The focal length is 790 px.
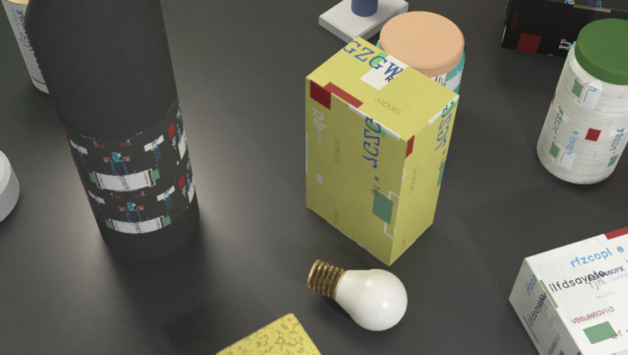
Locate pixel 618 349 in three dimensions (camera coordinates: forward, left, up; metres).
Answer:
(0.552, -0.212, -0.120)

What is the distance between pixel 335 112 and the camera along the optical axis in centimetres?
58.1

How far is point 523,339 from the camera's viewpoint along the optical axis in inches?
24.64

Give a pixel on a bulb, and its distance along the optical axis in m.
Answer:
[362,293], 0.602 m

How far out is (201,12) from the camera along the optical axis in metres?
0.87

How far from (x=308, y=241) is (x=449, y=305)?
0.13 m

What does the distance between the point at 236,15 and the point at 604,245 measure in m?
0.47

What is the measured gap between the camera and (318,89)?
57.8 centimetres

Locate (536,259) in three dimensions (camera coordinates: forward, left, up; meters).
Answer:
(0.597, -0.168, -0.062)

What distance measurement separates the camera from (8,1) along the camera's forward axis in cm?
70.1

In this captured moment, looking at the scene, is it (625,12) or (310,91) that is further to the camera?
(625,12)

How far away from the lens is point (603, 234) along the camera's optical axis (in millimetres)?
612

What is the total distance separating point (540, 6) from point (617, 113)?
0.612ft

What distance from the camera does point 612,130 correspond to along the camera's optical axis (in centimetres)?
65.9

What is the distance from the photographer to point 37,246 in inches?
26.74

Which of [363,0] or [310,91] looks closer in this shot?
[310,91]

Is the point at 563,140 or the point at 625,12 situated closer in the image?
the point at 563,140

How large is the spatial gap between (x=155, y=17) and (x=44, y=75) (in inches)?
3.41

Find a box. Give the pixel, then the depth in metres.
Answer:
[375,147], 0.572 metres
